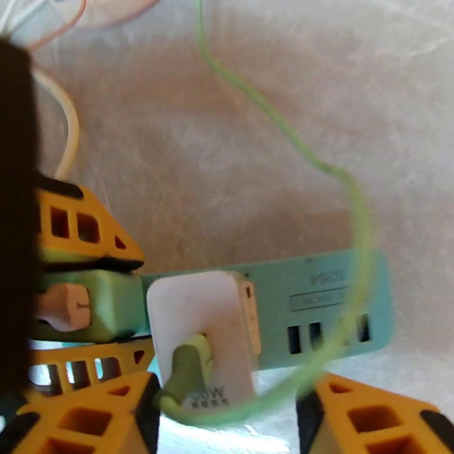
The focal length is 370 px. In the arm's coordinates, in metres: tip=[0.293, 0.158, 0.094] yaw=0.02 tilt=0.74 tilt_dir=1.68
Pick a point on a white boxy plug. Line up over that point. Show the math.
White boxy plug: pixel (199, 315)
Where the gripper would land: (230, 369)
Error right in the picture ~ -0.009 m
Error up in the picture ~ 0.017 m
Picture right, in the arm's axes = (cos(yaw), sin(yaw)) = (cos(0.02), sin(0.02)) = (1.000, 0.020)
Picture up, in the arm's axes = (-sin(yaw), cos(yaw)) = (-0.020, 1.000)
Move = error right * picture right + error up * picture up = -0.009 * (1.000, 0.020) + 0.017 * (-0.020, 1.000) = (-0.009, 0.017) m
Goal = tip + move = (0.293, 0.158) + (-0.009, 0.017) = (0.284, 0.175) m
Distance to move = sqrt((-0.009)**2 + 0.017**2) = 0.019 m
Lined up before the move (within 0.02 m)? 0.019 < 0.02, so yes
